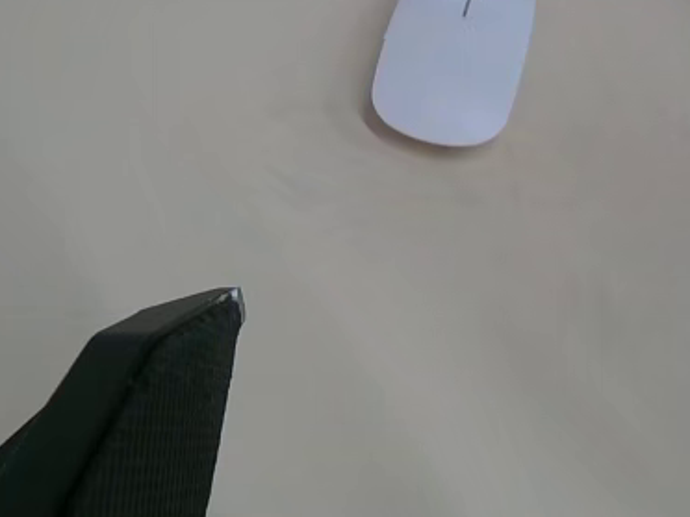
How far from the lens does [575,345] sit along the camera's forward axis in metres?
0.200

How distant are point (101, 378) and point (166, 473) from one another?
0.012 metres

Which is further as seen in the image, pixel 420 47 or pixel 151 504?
pixel 420 47

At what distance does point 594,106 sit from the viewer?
10.70 inches

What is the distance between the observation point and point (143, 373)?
7.3 cm

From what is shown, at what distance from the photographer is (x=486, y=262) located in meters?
0.224

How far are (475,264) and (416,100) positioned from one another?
0.074 metres

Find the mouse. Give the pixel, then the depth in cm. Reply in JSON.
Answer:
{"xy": [457, 52], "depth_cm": 28.3}

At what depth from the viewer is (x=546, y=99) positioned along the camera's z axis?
0.275 meters

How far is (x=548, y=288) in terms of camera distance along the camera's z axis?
0.216 metres

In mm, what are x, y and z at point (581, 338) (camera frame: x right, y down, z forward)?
(67, 23, 202)

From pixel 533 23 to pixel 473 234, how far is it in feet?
0.410

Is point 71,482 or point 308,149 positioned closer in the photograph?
point 71,482

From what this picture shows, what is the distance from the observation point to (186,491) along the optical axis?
0.081m

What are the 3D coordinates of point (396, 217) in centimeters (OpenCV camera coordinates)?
(1.7, -1.3, 23.5)

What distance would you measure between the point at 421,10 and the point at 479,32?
0.089 feet

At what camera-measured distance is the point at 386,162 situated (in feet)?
0.822
